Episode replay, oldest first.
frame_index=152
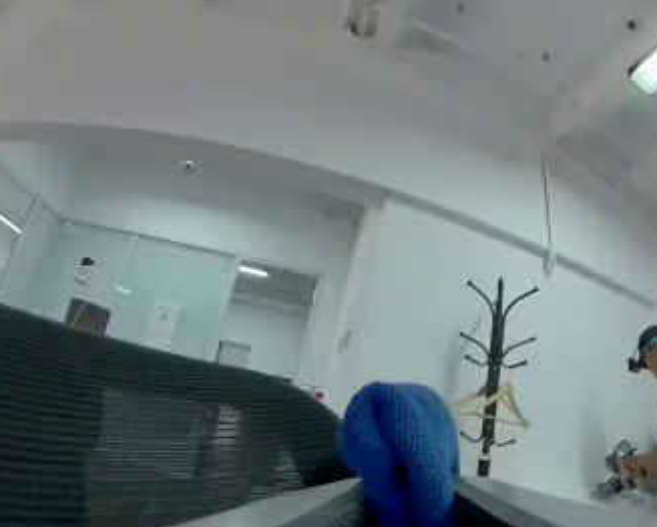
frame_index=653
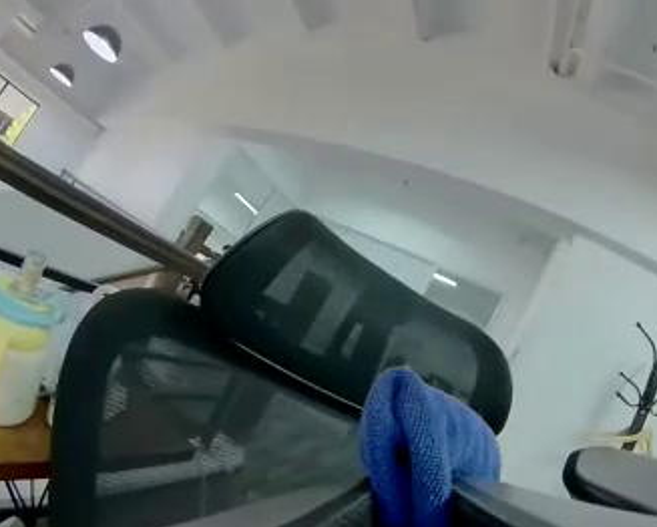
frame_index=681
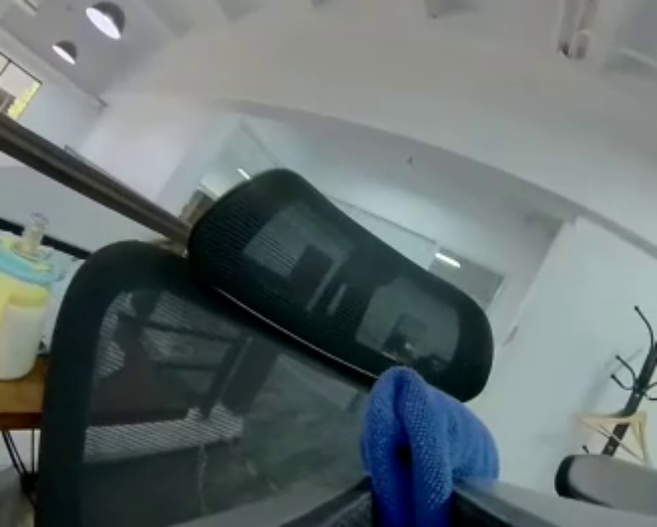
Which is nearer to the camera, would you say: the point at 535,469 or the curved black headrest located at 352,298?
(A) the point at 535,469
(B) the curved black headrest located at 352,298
(B) the curved black headrest located at 352,298

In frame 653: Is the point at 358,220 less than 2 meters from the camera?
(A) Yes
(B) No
(B) No

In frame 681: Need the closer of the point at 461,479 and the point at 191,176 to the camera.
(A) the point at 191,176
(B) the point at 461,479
(B) the point at 461,479

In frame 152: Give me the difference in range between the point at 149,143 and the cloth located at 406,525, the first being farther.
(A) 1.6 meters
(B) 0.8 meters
(A) 1.6 meters

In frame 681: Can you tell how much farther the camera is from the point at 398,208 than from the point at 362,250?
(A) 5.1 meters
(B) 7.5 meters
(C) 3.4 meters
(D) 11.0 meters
(C) 3.4 meters

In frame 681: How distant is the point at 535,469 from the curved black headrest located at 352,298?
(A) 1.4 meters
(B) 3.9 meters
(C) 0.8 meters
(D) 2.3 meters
(A) 1.4 meters

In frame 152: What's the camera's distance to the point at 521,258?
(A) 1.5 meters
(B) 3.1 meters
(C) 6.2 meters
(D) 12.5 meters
(A) 1.5 meters

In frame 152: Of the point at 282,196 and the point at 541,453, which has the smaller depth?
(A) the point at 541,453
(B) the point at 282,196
(A) the point at 541,453

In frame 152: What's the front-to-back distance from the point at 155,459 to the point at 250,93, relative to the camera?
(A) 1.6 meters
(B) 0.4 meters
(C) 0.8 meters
(A) 1.6 meters

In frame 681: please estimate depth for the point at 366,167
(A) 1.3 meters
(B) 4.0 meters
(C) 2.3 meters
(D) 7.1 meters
(B) 4.0 meters

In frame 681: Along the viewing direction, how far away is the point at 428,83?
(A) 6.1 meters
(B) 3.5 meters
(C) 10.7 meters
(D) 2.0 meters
(D) 2.0 meters

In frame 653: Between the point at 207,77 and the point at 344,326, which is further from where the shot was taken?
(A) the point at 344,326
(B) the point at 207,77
(B) the point at 207,77

